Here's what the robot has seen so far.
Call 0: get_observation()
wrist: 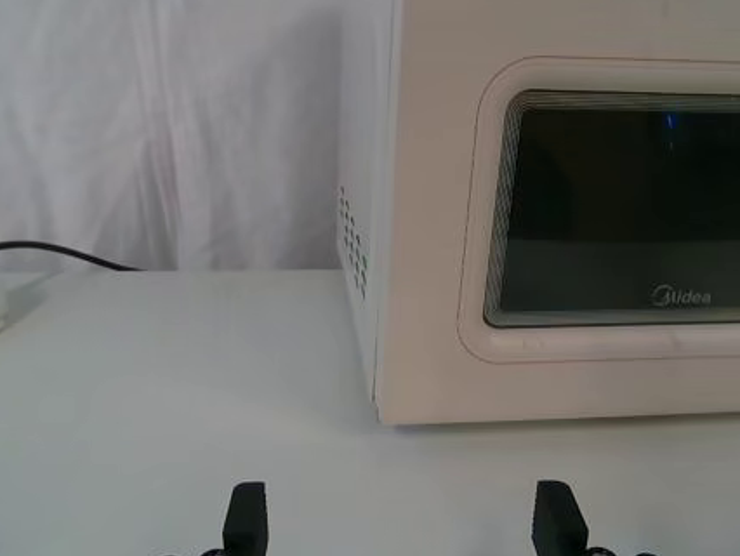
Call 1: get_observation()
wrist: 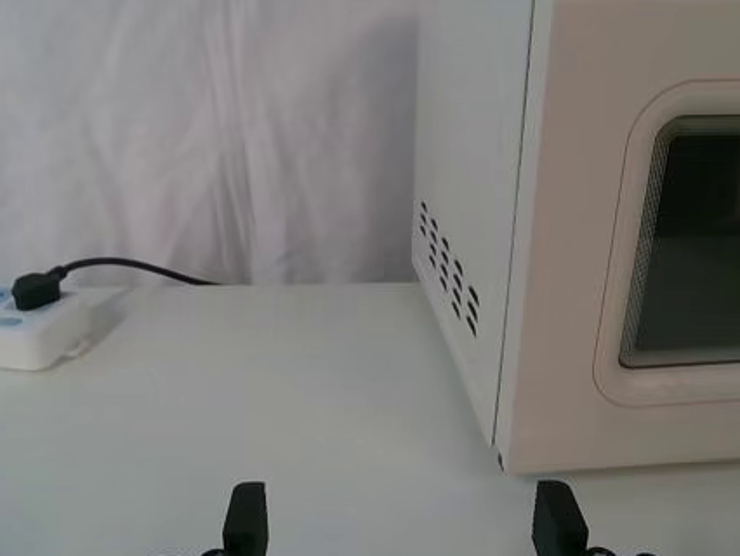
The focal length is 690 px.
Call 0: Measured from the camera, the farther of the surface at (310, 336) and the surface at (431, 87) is the surface at (310, 336).
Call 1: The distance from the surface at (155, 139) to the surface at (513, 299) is 16.7 inches.
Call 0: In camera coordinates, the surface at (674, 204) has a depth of 14.5 inches.
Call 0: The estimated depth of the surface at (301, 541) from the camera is 12.7 inches.
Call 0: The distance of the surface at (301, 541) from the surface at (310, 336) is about 8.3 inches.
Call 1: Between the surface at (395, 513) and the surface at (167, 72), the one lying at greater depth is the surface at (167, 72).
